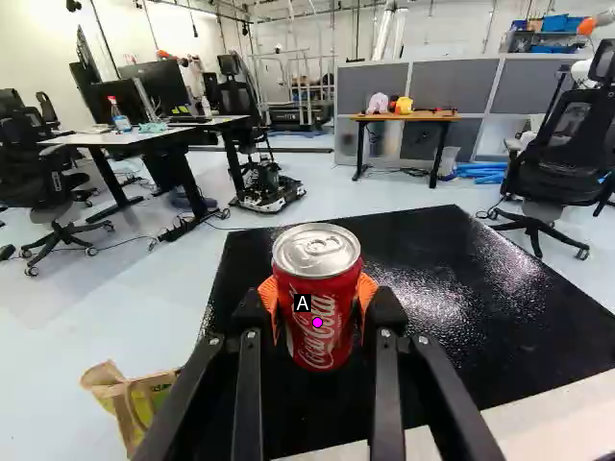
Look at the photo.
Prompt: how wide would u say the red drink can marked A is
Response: 0.05 m

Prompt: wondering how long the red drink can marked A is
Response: 0.12 m

